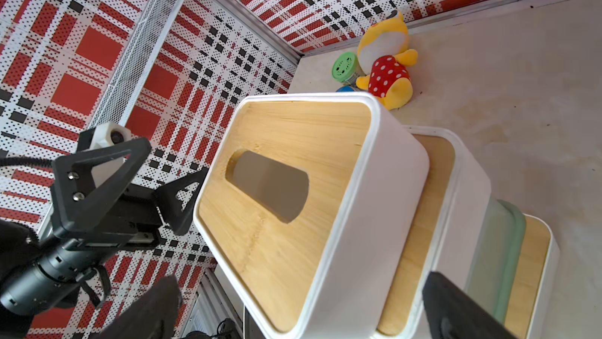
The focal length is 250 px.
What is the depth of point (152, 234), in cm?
29.4
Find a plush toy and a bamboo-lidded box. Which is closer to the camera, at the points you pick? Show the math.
Plush toy: pixel (387, 56), depth ~ 48.3 cm
Bamboo-lidded box: pixel (306, 202), depth ~ 13.8 cm
Depths: 13.8 < 48.3
Closer: bamboo-lidded box
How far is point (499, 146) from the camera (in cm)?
35.1
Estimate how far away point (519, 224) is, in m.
0.227
